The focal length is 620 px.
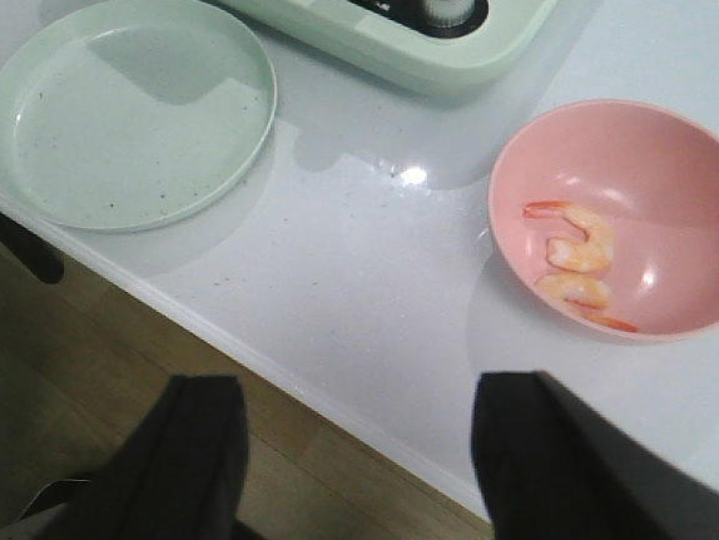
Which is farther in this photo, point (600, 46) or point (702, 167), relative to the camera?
point (600, 46)

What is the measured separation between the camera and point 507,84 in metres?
0.413

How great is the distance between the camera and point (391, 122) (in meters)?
0.401

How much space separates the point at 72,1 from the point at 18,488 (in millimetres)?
910

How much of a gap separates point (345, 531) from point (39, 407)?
1.930 feet

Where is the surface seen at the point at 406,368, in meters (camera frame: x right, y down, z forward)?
(0.025, 0.053, 0.333)

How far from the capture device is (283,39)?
430 mm

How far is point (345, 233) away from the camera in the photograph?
14.48 inches

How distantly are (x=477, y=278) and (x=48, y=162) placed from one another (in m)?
0.276

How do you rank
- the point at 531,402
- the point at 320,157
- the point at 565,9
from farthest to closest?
the point at 565,9
the point at 320,157
the point at 531,402

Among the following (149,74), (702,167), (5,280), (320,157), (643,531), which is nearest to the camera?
(643,531)

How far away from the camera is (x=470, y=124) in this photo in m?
0.401

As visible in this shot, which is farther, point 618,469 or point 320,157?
point 320,157

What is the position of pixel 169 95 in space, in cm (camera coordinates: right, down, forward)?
(-12.7, -11.6, 40.7)

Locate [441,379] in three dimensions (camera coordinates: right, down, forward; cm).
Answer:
(4.3, 5.8, 33.0)

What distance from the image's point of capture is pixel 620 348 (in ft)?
1.107

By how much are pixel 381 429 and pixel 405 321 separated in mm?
61

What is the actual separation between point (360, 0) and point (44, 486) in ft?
3.247

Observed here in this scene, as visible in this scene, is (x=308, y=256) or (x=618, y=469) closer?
(x=618, y=469)

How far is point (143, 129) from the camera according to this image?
0.396 metres

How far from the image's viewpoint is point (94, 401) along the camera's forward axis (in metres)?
1.118

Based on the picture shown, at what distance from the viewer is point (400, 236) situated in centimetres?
36.7

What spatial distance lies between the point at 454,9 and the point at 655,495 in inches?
12.62
